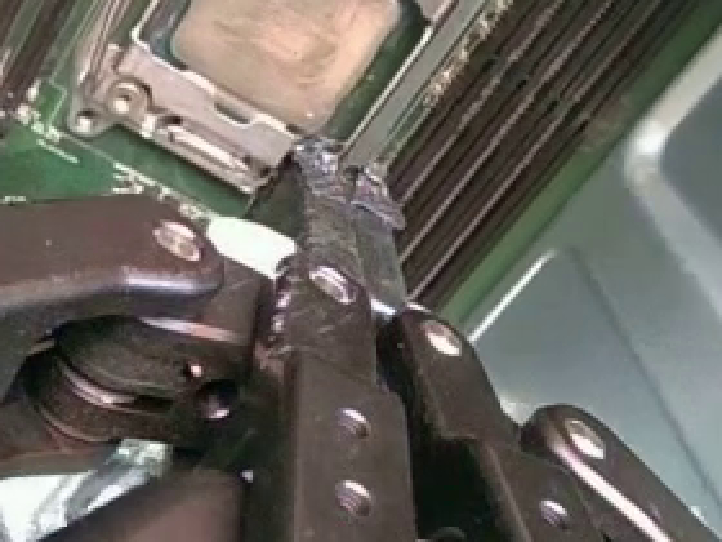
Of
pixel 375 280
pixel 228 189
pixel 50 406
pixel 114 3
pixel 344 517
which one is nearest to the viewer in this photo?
pixel 344 517

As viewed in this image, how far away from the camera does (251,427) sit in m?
0.095

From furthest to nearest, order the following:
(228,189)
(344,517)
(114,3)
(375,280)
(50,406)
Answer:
(228,189), (114,3), (375,280), (50,406), (344,517)

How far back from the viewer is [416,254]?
278 mm

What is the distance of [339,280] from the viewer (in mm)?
126

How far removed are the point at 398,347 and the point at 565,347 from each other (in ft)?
0.453

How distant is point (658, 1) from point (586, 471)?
0.550 ft

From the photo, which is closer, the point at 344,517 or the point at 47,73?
the point at 344,517

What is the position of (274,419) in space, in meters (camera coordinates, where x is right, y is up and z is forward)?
(-0.008, -0.013, 0.091)

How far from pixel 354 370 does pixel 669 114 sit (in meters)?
0.182

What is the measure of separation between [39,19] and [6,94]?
0.070ft

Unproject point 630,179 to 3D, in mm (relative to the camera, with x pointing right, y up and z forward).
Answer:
(66, 23, 263)

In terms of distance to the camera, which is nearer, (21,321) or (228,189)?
(21,321)

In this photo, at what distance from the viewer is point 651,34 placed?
255 millimetres

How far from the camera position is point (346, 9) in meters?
0.235

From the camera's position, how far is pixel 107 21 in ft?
0.768

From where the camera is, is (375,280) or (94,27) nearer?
(375,280)

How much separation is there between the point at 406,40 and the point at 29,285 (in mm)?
171

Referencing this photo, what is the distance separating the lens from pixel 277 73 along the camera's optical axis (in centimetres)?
24.1

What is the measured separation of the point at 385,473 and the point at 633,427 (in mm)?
145

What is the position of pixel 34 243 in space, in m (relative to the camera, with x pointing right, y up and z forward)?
(-0.031, 0.003, 0.096)

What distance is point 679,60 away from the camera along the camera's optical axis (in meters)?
0.261

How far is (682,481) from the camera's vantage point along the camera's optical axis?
0.669 feet
